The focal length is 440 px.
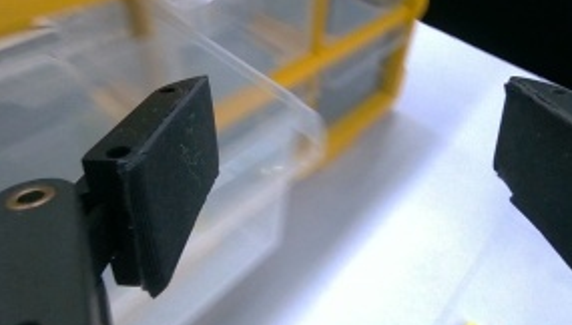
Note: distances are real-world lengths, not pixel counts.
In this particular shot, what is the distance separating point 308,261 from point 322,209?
0.050 meters

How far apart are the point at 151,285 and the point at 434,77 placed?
1.574ft

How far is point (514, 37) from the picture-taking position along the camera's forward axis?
987 millimetres

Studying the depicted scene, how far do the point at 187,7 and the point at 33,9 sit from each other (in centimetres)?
6.3

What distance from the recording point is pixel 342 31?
0.312m

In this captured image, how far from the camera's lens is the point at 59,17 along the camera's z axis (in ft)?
0.581

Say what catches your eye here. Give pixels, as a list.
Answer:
- protruding clear drawer (233, 93)

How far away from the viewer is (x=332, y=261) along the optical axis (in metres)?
0.325

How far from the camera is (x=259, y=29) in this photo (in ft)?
0.833

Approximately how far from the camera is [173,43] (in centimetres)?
17.9

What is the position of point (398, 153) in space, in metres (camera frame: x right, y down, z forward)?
(0.108, -0.009, 0.409)

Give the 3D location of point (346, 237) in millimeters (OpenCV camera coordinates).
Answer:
(48, 59, 341)

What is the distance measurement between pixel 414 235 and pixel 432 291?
0.048 metres

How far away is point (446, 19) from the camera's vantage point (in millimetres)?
1083

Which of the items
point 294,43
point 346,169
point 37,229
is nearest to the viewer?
point 37,229

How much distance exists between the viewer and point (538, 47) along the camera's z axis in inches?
37.76

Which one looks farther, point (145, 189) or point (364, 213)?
point (364, 213)
